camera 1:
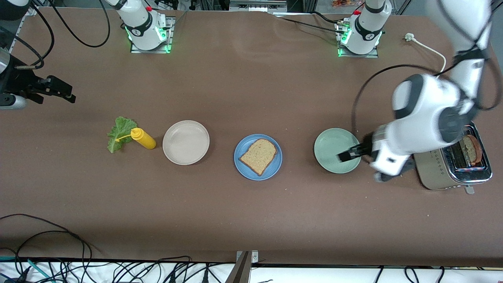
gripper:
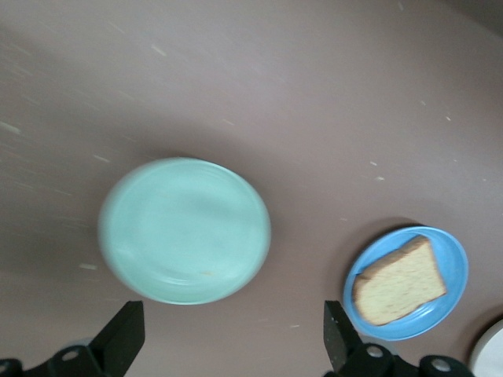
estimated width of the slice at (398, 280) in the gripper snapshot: 13.9 cm
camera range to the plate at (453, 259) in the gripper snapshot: 47.0 cm
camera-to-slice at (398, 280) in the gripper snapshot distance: 45.4 cm
